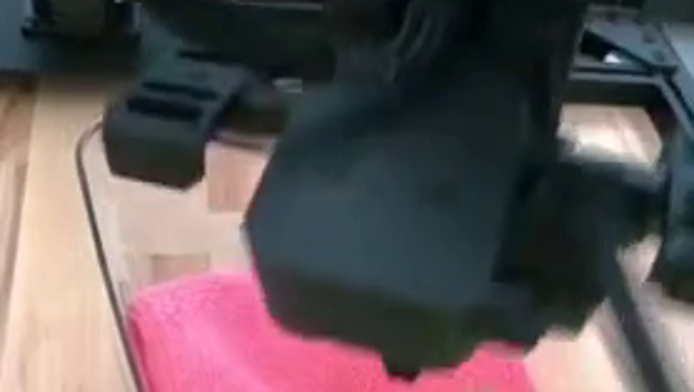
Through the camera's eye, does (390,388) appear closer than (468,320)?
No

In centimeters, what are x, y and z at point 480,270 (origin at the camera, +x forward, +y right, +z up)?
(15.7, 2.5, -1.5)

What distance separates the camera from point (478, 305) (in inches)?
6.12

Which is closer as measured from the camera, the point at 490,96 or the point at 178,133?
the point at 490,96

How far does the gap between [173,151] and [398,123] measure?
0.078 m

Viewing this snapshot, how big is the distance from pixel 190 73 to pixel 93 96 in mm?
243

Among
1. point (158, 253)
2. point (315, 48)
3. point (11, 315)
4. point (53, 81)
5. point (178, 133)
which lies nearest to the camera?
point (315, 48)

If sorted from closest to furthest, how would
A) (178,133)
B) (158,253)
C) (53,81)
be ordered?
(178,133), (158,253), (53,81)

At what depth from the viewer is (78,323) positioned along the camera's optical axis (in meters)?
0.356

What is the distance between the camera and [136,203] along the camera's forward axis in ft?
1.361

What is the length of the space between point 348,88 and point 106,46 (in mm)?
317

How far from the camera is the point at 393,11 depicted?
181mm

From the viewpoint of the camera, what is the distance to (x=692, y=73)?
566 mm

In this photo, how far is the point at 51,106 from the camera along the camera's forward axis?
1.480ft

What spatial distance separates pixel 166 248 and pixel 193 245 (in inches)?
0.54

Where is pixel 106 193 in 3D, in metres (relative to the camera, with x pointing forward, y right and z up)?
(0.415, -0.124, 0.001)

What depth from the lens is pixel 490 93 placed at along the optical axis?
176mm

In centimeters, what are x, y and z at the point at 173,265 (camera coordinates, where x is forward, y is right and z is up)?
(39.0, -8.5, -3.4)

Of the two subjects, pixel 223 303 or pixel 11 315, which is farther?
pixel 11 315

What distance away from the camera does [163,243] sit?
0.399 meters

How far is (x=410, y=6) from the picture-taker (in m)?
0.180

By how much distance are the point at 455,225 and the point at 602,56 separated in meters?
0.439

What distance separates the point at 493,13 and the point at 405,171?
0.039 metres
